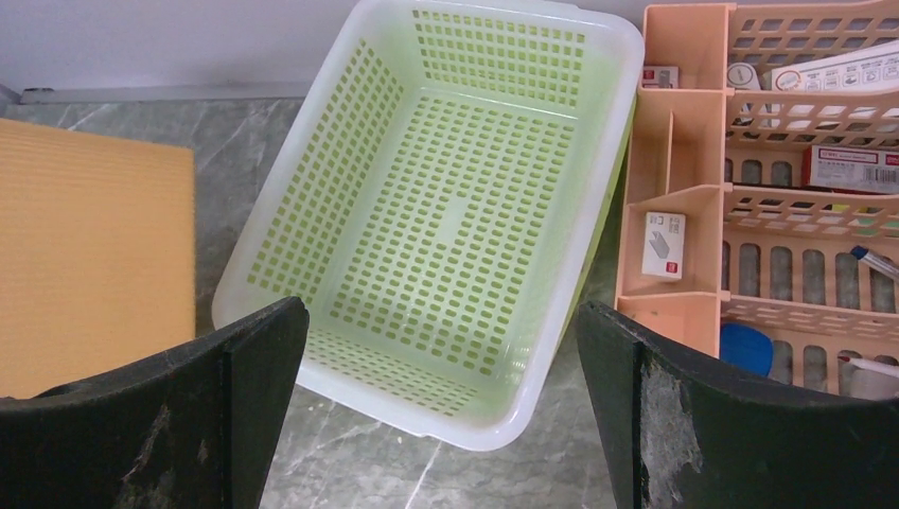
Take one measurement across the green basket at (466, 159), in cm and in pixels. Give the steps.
True size ≈ 27.2 cm
Edges: (287, 136), (593, 256)
Apparent size = √((593 - 287)² + (256 - 136)²) = 329 px
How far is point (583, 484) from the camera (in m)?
0.373
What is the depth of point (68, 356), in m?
0.329
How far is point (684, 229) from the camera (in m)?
0.371
